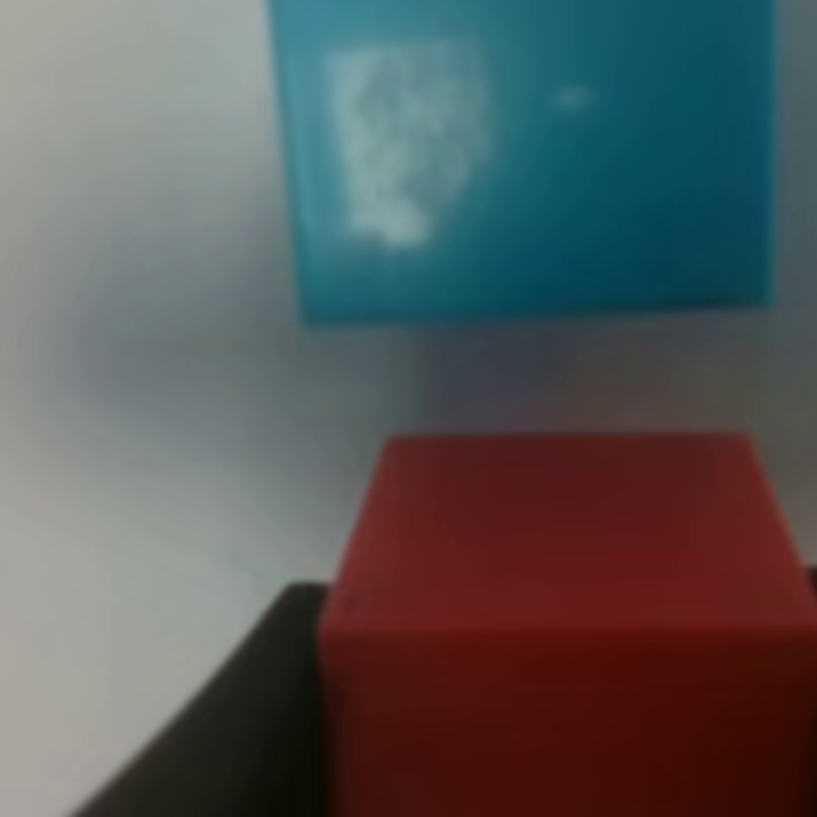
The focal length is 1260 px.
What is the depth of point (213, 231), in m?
0.161
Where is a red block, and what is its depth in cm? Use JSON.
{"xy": [603, 662], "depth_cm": 11.2}
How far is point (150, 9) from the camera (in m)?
0.154
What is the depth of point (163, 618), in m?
0.176
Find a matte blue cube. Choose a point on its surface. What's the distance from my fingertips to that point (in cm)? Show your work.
Where the fingertips would meet: at (539, 635), depth ≈ 12.0 cm
Matte blue cube: at (520, 7), depth ≈ 10.1 cm
Ahead = object depth - fingertip depth = 10.1 - 12.0 = -1.9 cm
Right of the fingertips ≈ -0.2 cm
Down from the fingertips ≈ -5.5 cm
Total distance = √(ahead² + right² + down²) = √((-1.9)² + (-0.2)² + (-5.5)²) = 5.8 cm
